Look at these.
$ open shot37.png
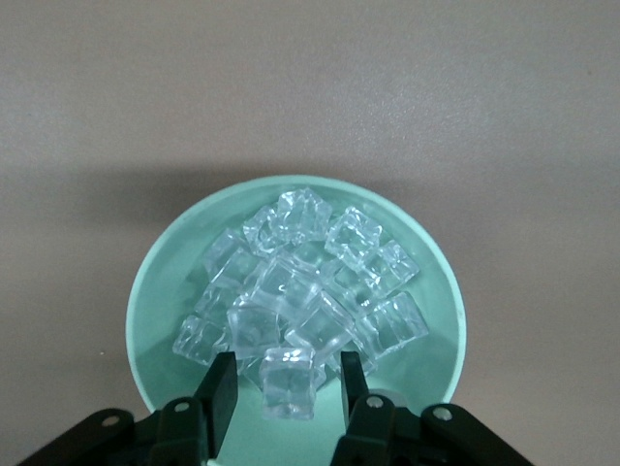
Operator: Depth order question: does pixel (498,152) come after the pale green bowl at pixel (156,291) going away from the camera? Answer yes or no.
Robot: yes
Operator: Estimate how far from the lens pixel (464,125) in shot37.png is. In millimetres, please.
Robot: 180 millimeters
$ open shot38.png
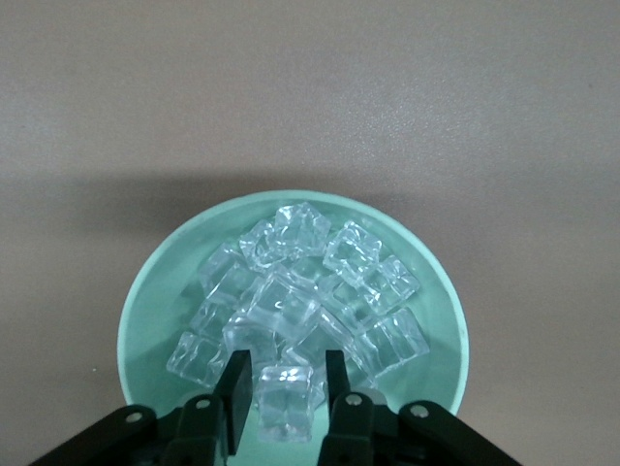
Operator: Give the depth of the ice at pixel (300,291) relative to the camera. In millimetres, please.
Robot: 171 millimeters
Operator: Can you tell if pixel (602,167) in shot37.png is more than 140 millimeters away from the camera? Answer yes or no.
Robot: yes
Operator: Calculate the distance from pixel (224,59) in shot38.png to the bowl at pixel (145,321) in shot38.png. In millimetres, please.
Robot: 120 millimeters
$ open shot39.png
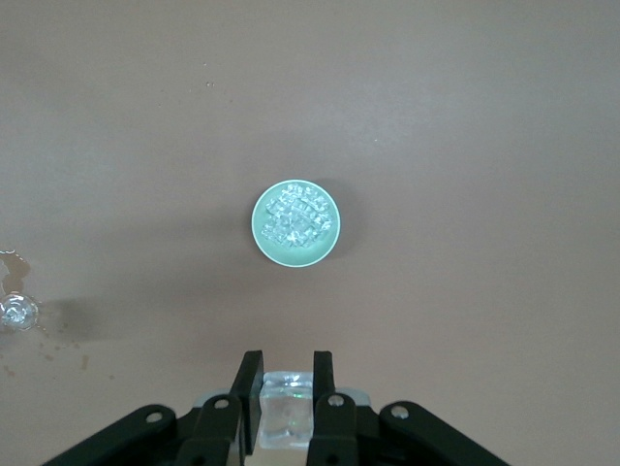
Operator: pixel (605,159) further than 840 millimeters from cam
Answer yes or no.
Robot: no
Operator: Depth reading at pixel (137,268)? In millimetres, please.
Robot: 644 millimeters
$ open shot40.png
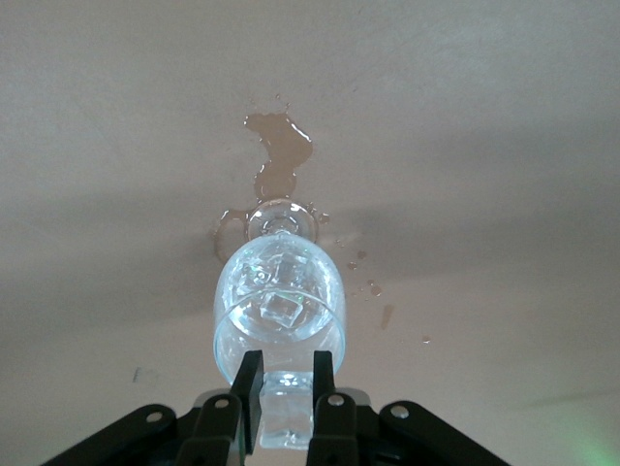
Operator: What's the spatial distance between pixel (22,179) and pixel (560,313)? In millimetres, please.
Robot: 566 millimeters
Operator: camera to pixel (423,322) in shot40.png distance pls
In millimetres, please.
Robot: 409 millimeters
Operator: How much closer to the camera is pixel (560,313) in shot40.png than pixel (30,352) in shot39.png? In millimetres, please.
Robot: 262 millimeters
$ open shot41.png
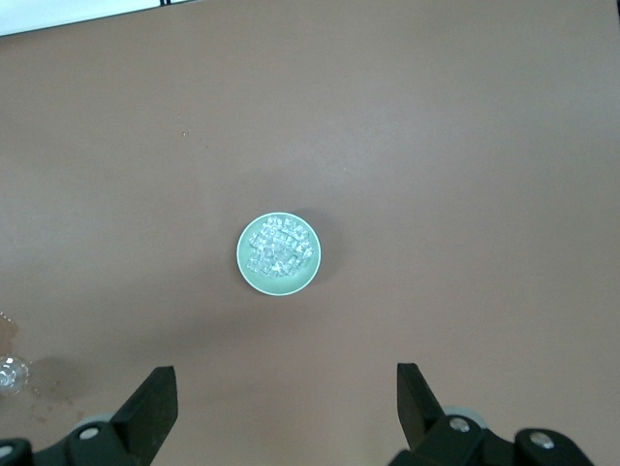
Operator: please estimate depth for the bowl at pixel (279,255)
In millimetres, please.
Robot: 625 millimeters
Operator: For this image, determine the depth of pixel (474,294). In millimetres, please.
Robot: 672 millimeters
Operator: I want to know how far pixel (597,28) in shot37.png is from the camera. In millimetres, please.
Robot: 171 millimeters
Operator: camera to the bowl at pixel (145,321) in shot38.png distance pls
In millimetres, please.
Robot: 150 millimeters
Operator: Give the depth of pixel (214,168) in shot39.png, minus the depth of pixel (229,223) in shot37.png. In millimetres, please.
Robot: 454 millimeters
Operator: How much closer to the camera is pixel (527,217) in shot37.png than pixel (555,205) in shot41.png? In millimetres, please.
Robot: 473 millimeters
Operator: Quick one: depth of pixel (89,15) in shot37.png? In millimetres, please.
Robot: 172 millimeters
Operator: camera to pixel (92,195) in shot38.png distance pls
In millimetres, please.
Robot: 185 millimeters
